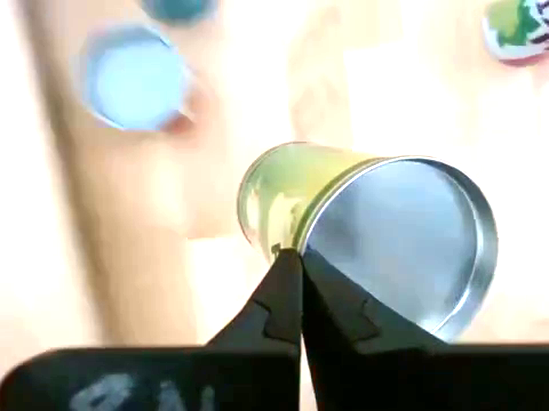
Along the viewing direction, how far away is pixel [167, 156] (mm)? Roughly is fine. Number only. 277
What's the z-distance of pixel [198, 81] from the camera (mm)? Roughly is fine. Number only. 273
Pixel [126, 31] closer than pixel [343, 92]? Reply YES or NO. YES
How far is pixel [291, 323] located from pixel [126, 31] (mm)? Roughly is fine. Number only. 218
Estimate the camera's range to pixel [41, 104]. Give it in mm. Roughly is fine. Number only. 233
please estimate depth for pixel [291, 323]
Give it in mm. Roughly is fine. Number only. 63
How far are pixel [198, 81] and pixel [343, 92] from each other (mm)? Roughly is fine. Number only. 108
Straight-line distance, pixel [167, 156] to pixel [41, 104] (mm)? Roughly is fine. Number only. 86
